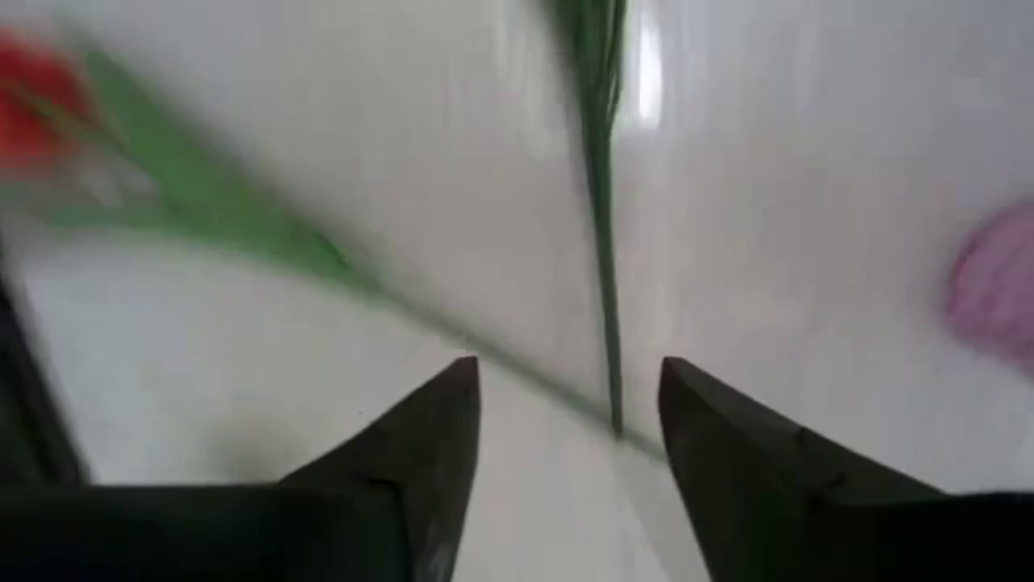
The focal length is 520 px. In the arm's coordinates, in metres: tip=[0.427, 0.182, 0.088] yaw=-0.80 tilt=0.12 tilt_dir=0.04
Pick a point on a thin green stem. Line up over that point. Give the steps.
Thin green stem: at (606, 243)
Spot straight below the gripper: (534, 282)
Offset right in the image ≈ 0.026 m
Offset up in the image ≈ 0.014 m
Image right, in the arm's axes = (cos(yaw), sin(yaw)) = (cos(-0.80), sin(-0.80)) = (0.697, -0.717)
Image up, in the arm's axes = (-sin(yaw), cos(yaw)) = (0.717, 0.697)
Move = offset right × image right + offset up × image up = 0.026 × (0.697, -0.717) + 0.014 × (0.717, 0.697) = (0.028, -0.009) m
New position = tip + move = (0.427, 0.182) + (0.028, -0.009) = (0.455, 0.173) m
Distance to move = √(0.028² + (-0.009)²) = 0.029 m
Lined up before the move (within 0.02 m)? 0.029 ≥ 0.02, so no
